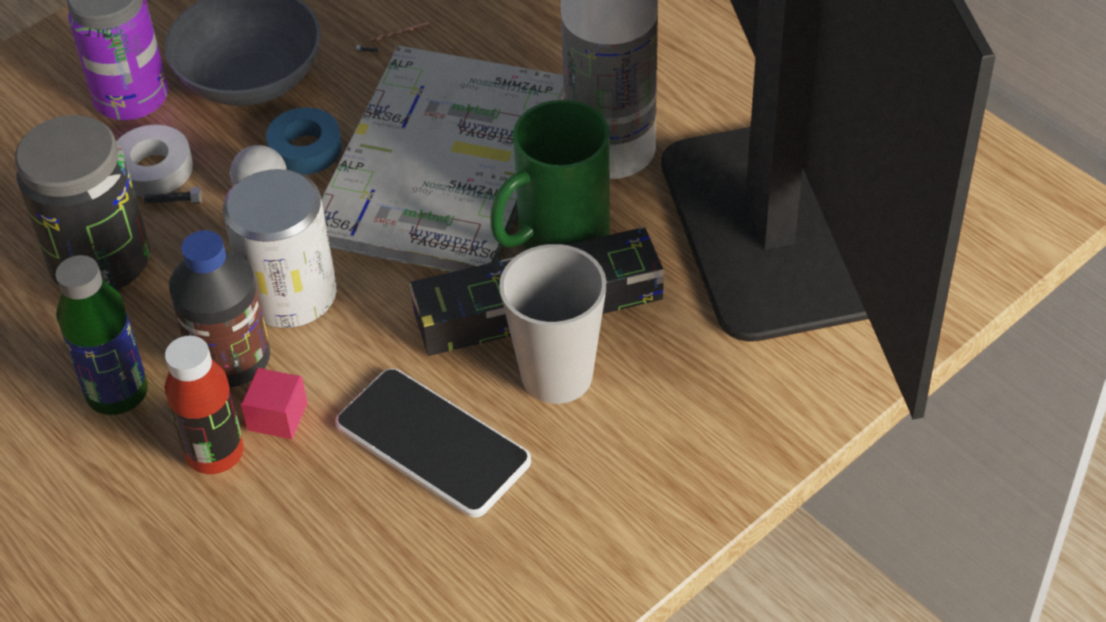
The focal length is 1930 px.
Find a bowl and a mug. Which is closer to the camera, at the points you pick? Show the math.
Bowl: at (242, 48), depth ~ 171.3 cm
Mug: at (557, 189), depth ~ 147.9 cm
Depths: 147.9 < 171.3
Closer: mug
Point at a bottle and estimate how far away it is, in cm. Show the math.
Pixel: (201, 407)
Edge pixels: (172, 413), (231, 396)
Span in the image = sqrt((231 - 172)**2 + (413 - 396)**2) = 61 px
True span ~ 4.3 cm
Distance = focal length * true span / span in the image = 1930 * 4.3 / 61 = 136.0 cm
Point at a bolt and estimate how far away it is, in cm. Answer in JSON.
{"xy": [175, 196], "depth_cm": 159.3}
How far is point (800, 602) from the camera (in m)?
2.26
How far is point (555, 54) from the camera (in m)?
1.70
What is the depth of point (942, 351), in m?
1.48
